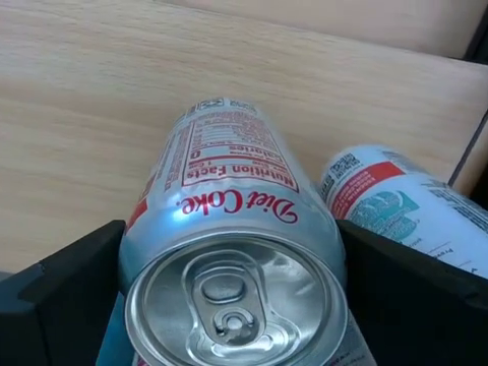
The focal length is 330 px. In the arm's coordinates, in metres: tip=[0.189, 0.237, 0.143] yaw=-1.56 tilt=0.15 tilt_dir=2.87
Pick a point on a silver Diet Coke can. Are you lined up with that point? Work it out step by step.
Silver Diet Coke can: pixel (230, 269)
Going straight down, the gripper lands at: (233, 239)
Offset right in the image ≈ -0.003 m
Offset up in the image ≈ 0.013 m (measured in the arm's xy plane; from this camera angle, the point appears below the landing spot)
Image right, in the arm's axes = (cos(yaw), sin(yaw)) = (cos(-1.56), sin(-1.56)) = (0.011, -1.000)
Image up, in the arm's axes = (-sin(yaw), cos(yaw)) = (1.000, 0.011)
Move = offset right · image right + offset up · image up = -0.003 · (0.011, -1.000) + 0.013 · (1.000, 0.011) = (0.013, 0.003) m
Target = tip + move = (0.189, 0.237) + (0.013, 0.003) = (0.202, 0.240) m
Length of the move = √(0.013² + 0.003²) = 0.013 m
Lined up (within 0.02 m)? 0.013 < 0.02, so yes
